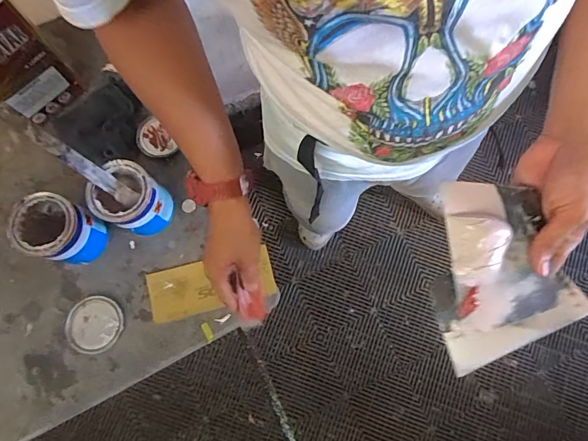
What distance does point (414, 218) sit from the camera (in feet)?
4.58

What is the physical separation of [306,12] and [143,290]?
64.1 cm

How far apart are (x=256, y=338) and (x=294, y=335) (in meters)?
0.12

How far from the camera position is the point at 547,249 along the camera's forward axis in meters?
0.36

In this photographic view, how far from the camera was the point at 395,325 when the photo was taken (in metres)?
1.33

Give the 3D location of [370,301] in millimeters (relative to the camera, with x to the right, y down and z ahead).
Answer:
(258, 272, 1340)

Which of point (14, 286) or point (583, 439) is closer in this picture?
point (14, 286)

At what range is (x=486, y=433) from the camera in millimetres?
1277

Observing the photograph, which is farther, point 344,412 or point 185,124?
point 344,412

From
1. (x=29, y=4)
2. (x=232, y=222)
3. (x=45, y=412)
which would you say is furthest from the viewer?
(x=29, y=4)

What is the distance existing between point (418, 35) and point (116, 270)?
0.69m

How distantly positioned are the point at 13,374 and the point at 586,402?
1596mm

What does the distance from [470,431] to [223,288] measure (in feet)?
3.80

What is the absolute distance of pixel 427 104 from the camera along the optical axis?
33.9 centimetres

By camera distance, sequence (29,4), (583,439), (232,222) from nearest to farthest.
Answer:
(232,222)
(29,4)
(583,439)

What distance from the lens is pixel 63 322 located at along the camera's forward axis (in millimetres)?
755

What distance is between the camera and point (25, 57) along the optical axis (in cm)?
71.1

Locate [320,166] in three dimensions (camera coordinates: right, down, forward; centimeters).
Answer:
(3.9, -7.6, 57.3)

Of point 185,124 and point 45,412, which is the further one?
point 45,412

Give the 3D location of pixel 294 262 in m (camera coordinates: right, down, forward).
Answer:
(0.002, 0.148, 1.409)

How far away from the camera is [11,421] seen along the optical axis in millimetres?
715

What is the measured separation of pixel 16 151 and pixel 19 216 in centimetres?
23.4

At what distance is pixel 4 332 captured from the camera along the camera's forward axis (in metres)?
0.77
